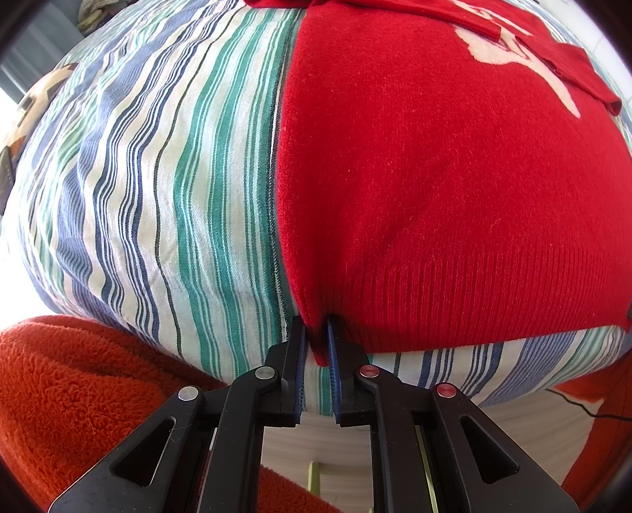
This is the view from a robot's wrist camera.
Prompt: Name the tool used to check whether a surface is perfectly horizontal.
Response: A spirit level

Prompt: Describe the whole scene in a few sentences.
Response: A red knit garment with a cream design lies on fabric striped in blue, green and white. The dark jaws of a gripper reach in from the bottom and meet at the garment's lower corner. Fuzzy orange-red fabric is visible below the striped surface, with a pale floor beneath.

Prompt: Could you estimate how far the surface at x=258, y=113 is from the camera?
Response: Maybe 104 mm.

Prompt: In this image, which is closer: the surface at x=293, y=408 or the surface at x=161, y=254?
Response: The surface at x=293, y=408 is closer to the camera.

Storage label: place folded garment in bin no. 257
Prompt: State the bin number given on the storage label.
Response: Bin no. 257

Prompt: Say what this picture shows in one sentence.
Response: A black two-fingered gripper is at the edge of a red knit sweater lying on a striped fabric surface.

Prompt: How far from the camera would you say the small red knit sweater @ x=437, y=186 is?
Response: Maybe 89 mm.

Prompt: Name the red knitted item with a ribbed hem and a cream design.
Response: A sweater

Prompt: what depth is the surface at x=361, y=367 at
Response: 77 mm.

